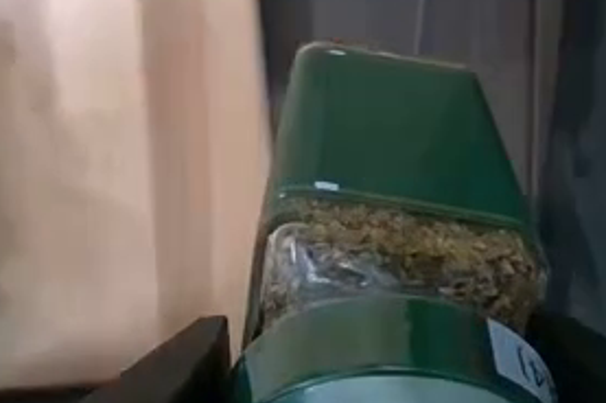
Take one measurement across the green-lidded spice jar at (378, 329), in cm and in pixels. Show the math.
Real span: about 3.8 cm
Opposite edges: (250, 308), (537, 355)
Span in pixels = sqrt((537 - 250)^2 + (355 - 308)^2) = 291 px
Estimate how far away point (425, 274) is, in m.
0.095
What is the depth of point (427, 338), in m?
0.079
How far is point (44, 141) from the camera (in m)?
0.294
